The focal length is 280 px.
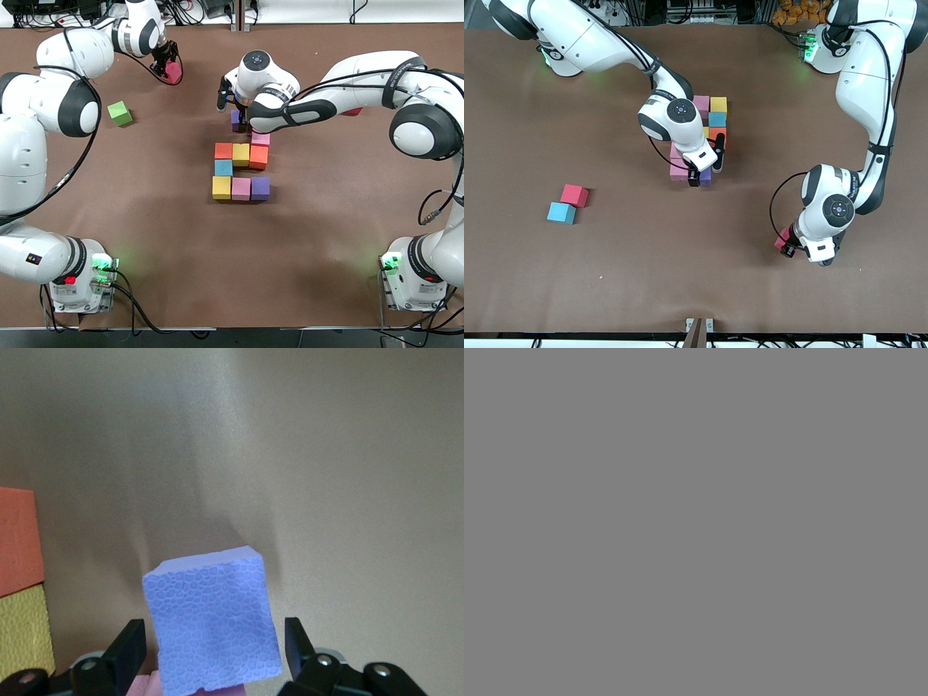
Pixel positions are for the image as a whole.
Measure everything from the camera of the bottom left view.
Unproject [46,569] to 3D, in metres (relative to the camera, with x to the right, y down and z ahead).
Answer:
(-0.124, 0.031, 0.185)

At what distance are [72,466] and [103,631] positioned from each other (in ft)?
0.370

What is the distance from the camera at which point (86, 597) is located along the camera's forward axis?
186 mm

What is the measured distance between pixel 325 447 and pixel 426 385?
0.293ft

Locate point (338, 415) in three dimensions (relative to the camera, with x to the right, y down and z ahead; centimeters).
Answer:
(7.5, -7.7, 19.9)

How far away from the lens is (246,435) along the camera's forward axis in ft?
0.637

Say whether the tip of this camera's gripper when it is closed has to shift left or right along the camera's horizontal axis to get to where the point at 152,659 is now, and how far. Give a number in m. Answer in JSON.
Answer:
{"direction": "left", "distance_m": 0.044}

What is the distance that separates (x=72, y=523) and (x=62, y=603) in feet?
0.176

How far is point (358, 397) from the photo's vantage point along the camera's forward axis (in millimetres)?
200

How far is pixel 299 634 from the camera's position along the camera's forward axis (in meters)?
0.131

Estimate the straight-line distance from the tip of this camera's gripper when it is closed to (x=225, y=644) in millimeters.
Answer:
34

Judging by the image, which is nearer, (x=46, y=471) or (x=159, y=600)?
(x=159, y=600)

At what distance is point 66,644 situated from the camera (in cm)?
18.5

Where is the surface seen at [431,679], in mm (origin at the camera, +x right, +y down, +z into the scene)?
(145, 115, 204)

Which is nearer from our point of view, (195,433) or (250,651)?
(250,651)

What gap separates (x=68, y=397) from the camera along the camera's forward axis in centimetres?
18.5

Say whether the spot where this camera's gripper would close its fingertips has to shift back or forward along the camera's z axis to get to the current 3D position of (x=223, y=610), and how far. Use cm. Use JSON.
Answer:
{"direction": "back", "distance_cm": 3.2}

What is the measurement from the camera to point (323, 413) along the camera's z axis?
0.650 ft

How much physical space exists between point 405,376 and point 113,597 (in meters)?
0.259

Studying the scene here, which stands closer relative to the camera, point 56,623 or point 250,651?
point 250,651

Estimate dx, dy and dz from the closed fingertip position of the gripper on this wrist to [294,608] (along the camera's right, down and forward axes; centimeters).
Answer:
(5.3, 0.0, 3.3)

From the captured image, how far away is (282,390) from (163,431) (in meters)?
0.088

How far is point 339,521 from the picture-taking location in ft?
0.652

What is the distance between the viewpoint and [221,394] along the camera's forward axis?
19.3 centimetres

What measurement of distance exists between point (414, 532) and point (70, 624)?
24.9 centimetres
